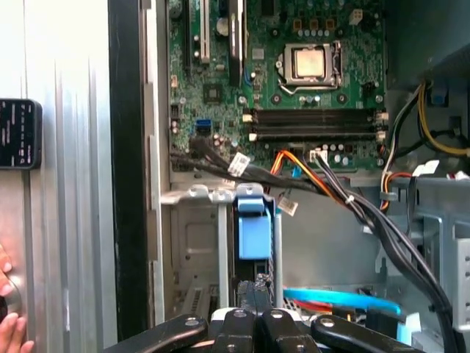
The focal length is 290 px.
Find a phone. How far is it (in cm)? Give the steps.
Pixel: (20, 114)
Opposite edges: (21, 99), (21, 169)
Size in pixels = 169 − 99 = 70 px
Real size ≈ 7.9 cm
Distance = focal length × real size ÷ size in pixels = 290 × 7.9 ÷ 70 = 32.7 cm
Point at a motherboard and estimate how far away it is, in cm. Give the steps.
Pixel: (272, 76)
Opposite edges: (170, 86), (384, 86)
Size in pixels = 384 − 170 = 214 px
Real size ≈ 24.5 cm
Distance = focal length × real size ÷ size in pixels = 290 × 24.5 ÷ 214 = 33.2 cm
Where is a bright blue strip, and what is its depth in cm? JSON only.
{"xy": [336, 298], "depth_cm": 21.7}
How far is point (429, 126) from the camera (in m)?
0.345
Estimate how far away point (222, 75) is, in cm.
32.7
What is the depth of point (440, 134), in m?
0.342
